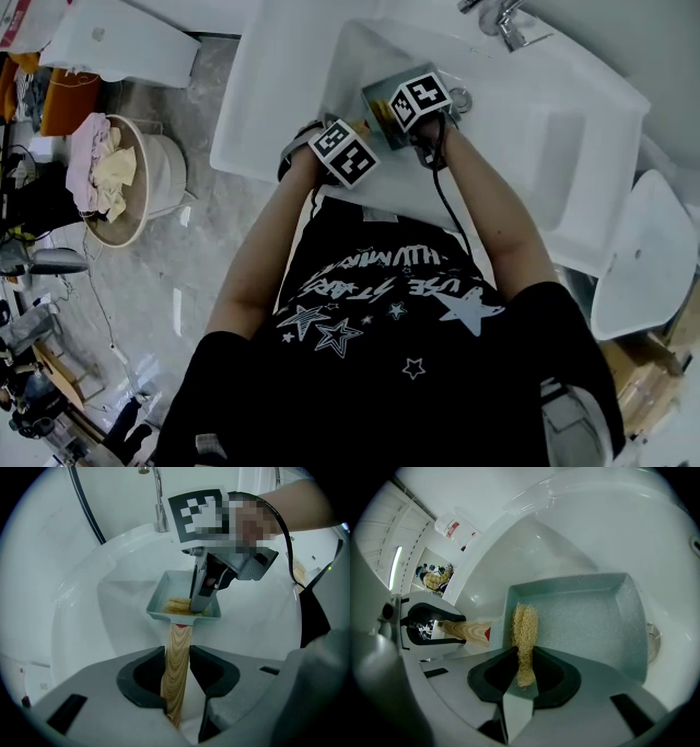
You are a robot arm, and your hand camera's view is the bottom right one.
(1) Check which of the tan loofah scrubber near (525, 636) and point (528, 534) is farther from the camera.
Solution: Point (528, 534), it's more distant.
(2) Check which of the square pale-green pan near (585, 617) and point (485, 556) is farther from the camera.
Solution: Point (485, 556), it's more distant.
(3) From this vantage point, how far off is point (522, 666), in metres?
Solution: The depth is 0.096 m.
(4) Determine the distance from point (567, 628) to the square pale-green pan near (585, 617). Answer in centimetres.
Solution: That's roughly 3.4 cm.
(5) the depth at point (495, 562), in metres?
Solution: It's about 0.148 m away.
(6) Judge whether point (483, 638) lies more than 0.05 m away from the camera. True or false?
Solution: true
